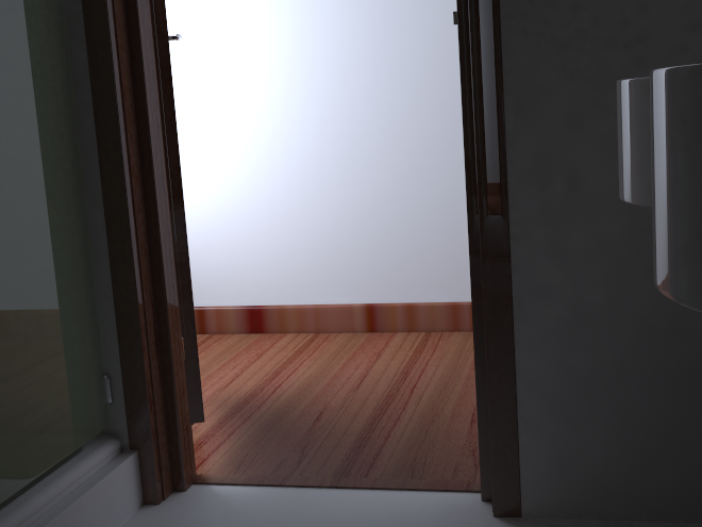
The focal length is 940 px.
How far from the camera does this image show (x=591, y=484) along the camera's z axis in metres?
1.90

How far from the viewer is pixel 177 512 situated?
2.09 metres

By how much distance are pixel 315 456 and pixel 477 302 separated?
660 millimetres

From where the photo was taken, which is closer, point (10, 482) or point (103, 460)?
point (10, 482)

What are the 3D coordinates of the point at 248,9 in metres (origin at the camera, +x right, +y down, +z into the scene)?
(-0.38, -0.95, 3.51)

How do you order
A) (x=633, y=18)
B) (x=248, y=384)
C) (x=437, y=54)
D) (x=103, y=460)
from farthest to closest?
(x=437, y=54)
(x=248, y=384)
(x=103, y=460)
(x=633, y=18)

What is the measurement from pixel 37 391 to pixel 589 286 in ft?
3.60

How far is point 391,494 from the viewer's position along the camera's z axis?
6.91ft

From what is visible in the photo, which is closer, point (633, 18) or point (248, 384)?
point (633, 18)

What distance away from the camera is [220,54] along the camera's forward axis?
3.57 m

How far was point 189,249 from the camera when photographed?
3.73 meters

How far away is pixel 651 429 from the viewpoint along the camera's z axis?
1855 millimetres

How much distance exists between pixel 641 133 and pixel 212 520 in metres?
1.28

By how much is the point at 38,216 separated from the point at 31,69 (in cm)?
29

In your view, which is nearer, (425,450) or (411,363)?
(425,450)

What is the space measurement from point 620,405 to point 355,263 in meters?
1.82

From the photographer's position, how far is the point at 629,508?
6.21 feet

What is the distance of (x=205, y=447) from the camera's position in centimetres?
247

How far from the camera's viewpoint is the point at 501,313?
188cm

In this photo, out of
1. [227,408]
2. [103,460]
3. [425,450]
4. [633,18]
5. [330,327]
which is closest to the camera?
[633,18]

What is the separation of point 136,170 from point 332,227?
157cm

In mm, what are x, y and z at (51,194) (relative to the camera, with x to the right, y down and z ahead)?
(-608, -141, 1915)

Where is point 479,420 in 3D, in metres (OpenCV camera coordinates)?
(0.27, 0.33, 2.01)
